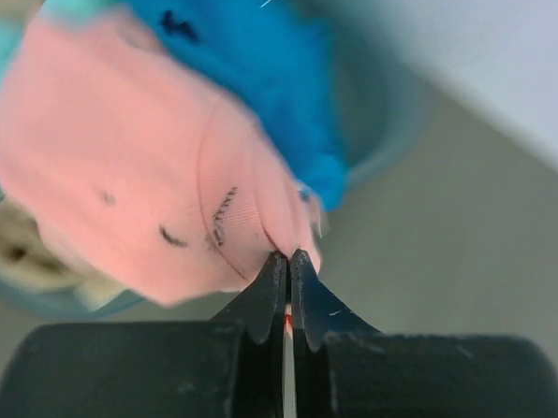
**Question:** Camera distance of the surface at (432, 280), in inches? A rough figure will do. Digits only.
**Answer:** 15

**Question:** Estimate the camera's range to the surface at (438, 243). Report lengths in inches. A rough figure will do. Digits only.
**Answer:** 15

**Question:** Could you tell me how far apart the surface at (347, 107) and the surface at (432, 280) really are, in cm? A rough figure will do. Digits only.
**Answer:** 20

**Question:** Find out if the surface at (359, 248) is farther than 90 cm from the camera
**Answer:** no

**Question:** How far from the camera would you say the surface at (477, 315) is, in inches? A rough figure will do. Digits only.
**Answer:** 15

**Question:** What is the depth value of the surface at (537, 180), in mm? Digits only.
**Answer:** 394

